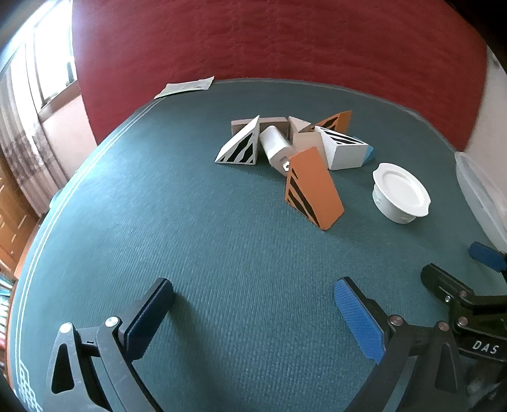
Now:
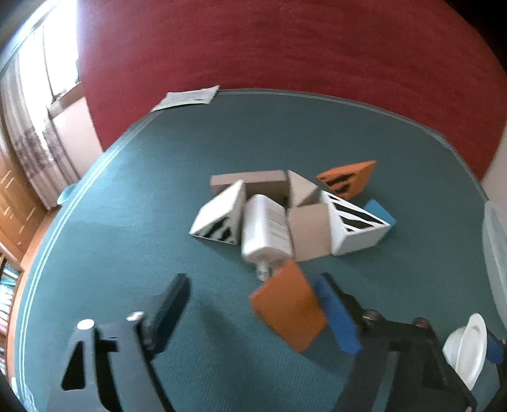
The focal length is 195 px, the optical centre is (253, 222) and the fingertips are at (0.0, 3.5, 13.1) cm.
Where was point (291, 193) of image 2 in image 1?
[292, 128]
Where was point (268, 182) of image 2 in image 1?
[275, 122]
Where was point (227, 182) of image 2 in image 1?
[245, 122]
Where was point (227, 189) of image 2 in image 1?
[245, 126]
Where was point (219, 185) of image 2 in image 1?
[238, 125]
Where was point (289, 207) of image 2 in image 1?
[292, 137]
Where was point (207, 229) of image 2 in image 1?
[232, 151]
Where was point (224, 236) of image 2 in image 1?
[246, 156]
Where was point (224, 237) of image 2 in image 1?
[245, 157]
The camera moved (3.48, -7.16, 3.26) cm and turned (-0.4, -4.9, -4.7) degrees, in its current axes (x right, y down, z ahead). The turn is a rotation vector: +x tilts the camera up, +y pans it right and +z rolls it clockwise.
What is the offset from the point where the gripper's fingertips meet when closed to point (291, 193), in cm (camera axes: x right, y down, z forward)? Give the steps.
Match in image 1: (292, 128)
Lens distortion: too large to triangulate
Depth ≈ 14.0 cm
Right of the camera = (x - centre x) * depth / focal length = (291 - 253) * 14.0 / 195 = 2.7 cm
Down from the camera = (y - centre y) * depth / focal length = (193 - 222) * 14.0 / 195 = -2.1 cm
From the fingertips = (right, down, depth) - fingertips = (2.7, -2.1, 14.0) - (0.0, 3.5, 13.1) = (2.7, -5.6, 0.9) cm
Between the fingers? no
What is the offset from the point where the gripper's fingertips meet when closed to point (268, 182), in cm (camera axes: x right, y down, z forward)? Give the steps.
Match in image 1: (275, 122)
Lens distortion: too large to triangulate
Depth ≈ 14.9 cm
Right of the camera = (x - centre x) * depth / focal length = (268 - 253) * 14.9 / 195 = 1.1 cm
Down from the camera = (y - centre y) * depth / focal length = (182 - 222) * 14.9 / 195 = -3.1 cm
From the fingertips = (right, down, depth) - fingertips = (1.1, -3.1, 14.9) - (0.0, 3.5, 13.1) = (1.1, -6.6, 1.8) cm
Between the fingers? no
